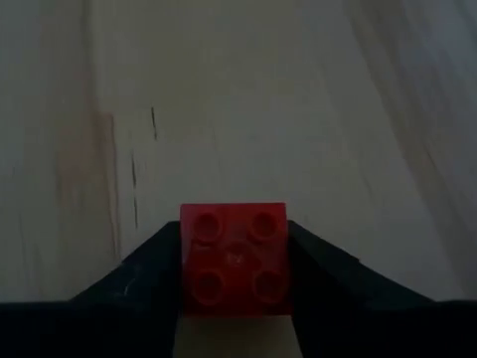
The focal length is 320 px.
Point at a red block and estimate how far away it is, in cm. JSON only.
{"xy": [235, 259], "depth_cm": 8.8}
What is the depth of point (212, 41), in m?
0.135
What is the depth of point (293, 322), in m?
0.091
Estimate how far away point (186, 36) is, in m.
0.137
